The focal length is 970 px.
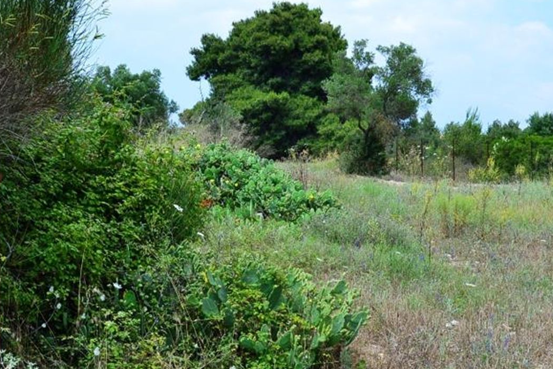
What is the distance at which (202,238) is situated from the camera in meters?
8.17

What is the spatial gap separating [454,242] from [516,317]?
389cm

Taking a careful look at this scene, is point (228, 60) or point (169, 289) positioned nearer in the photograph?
point (169, 289)

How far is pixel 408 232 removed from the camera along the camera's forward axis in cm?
1166

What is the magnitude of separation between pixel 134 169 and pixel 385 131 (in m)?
20.3

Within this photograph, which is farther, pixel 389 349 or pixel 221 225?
pixel 221 225

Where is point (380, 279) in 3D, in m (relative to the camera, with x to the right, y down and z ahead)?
(0.98, 0.90, 9.14)

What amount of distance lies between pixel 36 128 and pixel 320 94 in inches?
1187

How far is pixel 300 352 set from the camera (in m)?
6.35

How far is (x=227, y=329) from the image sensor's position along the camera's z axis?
6.50 metres

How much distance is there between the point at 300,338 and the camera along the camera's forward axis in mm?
6444

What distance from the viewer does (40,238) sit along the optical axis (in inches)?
255

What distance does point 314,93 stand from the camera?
3634 cm

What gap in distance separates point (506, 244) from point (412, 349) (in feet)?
16.4

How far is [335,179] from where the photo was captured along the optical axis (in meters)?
16.9

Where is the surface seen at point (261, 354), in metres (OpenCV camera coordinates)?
(-0.10, 1.11, 6.31)

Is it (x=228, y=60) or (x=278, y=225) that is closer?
(x=278, y=225)

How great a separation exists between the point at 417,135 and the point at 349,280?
20.7 meters

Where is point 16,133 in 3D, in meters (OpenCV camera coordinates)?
(-1.72, -0.33, 6.41)

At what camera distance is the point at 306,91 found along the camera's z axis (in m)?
36.3

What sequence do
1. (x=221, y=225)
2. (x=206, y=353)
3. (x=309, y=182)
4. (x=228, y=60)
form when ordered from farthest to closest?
(x=228, y=60) > (x=309, y=182) > (x=221, y=225) > (x=206, y=353)

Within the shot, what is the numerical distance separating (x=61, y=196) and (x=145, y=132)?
9.53 feet

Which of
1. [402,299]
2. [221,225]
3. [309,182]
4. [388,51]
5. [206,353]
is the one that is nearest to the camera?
[206,353]
